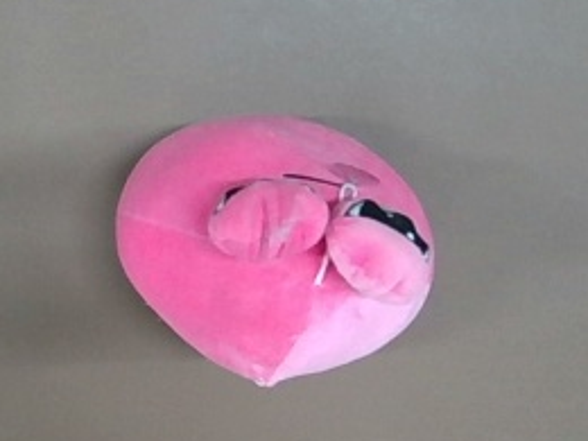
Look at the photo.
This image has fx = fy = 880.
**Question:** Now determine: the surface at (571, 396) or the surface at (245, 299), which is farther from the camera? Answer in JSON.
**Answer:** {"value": "surface at (571, 396)"}

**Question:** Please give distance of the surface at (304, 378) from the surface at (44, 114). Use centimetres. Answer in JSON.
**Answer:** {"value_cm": 25.4}

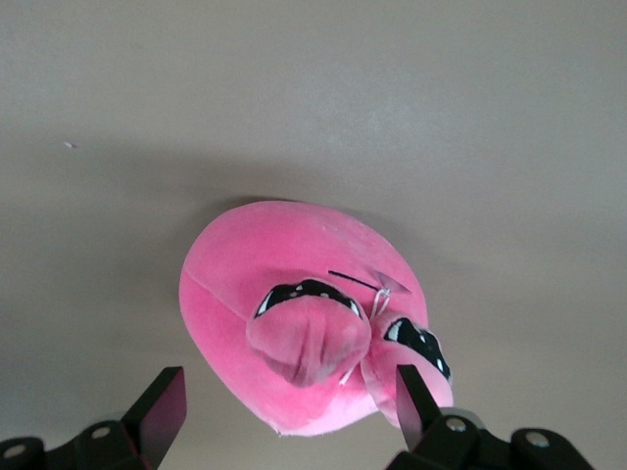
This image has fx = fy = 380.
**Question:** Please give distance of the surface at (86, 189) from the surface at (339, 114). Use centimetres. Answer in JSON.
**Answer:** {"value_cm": 22.1}

